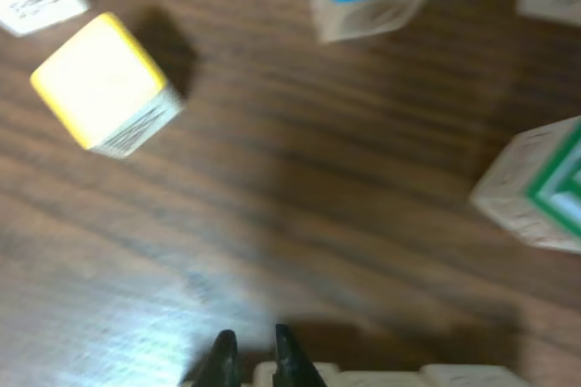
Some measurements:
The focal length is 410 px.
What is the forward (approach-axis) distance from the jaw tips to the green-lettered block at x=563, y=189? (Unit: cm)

Approx. 3.7 cm.

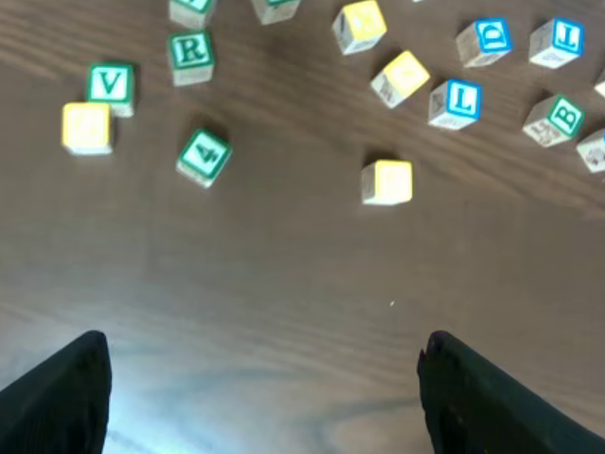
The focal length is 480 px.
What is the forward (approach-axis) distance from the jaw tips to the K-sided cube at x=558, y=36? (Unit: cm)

Approx. 36.3 cm.

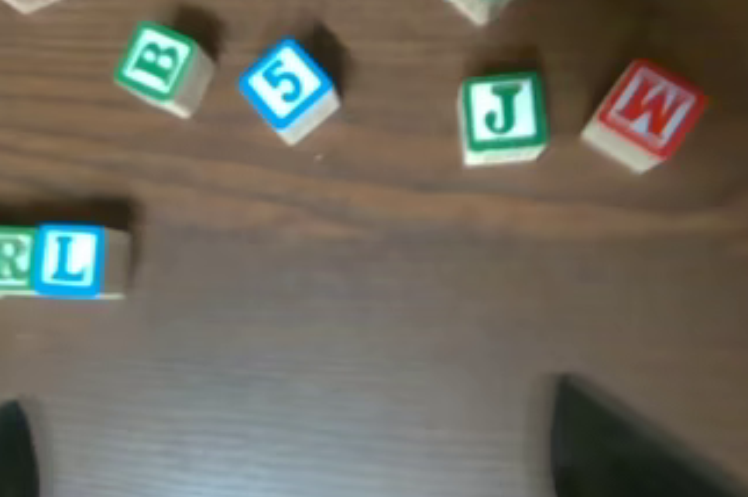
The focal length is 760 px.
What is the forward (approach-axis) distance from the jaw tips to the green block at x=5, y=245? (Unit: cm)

Approx. 21.5 cm.

